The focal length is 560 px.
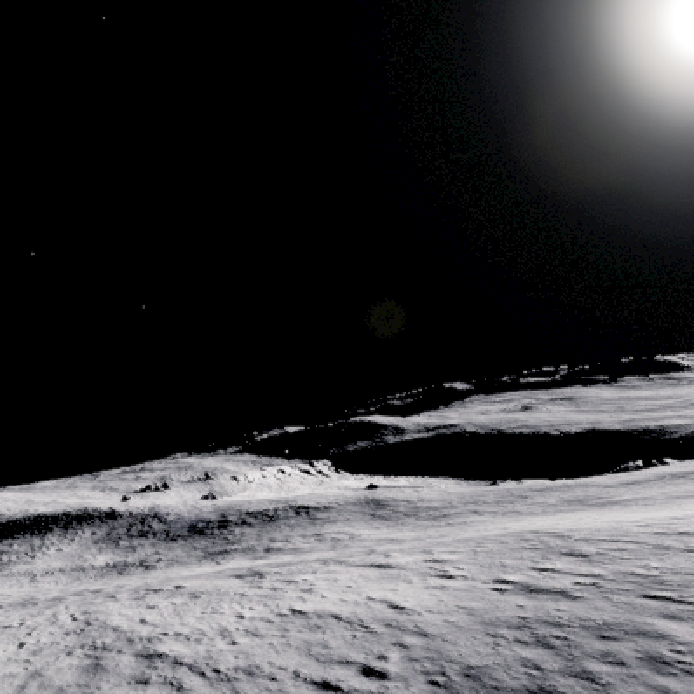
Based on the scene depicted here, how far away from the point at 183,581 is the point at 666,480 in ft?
157

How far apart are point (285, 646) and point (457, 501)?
169 ft

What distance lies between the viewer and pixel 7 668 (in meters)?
12.8

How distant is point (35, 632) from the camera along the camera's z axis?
16.4 metres

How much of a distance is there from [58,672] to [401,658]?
8.31 meters

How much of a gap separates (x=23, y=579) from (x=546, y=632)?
53.5 metres

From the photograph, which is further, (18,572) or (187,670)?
(18,572)

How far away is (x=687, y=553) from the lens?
1740cm

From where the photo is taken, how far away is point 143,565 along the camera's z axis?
50.2m

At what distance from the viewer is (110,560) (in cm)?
5534

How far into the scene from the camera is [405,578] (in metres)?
17.9

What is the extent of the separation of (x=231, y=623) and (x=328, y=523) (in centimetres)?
4342

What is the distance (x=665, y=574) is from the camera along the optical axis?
15.5 meters

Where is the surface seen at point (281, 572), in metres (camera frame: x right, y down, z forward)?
(-2.75, 9.44, 21.83)

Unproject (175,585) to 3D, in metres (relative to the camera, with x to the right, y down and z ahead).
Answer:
(-7.66, 10.72, 23.14)

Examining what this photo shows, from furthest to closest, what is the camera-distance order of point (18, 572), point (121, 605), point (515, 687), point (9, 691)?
point (18, 572), point (121, 605), point (9, 691), point (515, 687)

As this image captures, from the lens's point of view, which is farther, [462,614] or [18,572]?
[18,572]

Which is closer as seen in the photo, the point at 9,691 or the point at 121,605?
the point at 9,691

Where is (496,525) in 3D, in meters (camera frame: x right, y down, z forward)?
(11.22, 14.14, 42.63)

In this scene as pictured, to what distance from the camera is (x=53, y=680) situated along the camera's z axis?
1182 cm

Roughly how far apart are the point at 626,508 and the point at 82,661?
124ft

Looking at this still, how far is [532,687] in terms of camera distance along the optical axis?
995 centimetres

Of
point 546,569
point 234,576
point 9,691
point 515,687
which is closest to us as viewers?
point 515,687
